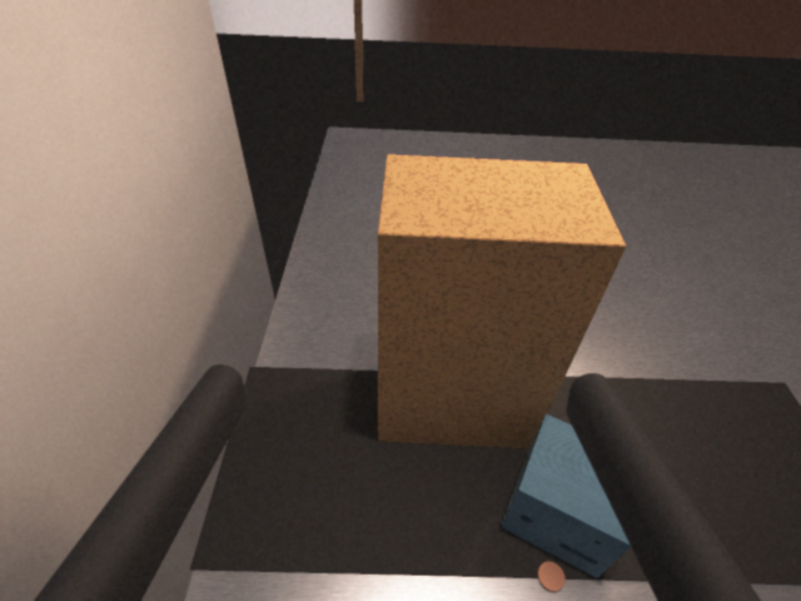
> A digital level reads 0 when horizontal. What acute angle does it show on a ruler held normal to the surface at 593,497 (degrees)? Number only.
90
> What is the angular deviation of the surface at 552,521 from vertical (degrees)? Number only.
0
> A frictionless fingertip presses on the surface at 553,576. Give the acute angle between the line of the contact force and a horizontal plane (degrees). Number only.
90
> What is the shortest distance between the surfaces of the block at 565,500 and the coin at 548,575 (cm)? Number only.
0.6
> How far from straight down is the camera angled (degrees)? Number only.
45
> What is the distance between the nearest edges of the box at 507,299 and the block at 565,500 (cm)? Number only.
0.8
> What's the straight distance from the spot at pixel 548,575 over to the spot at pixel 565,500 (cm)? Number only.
8.3
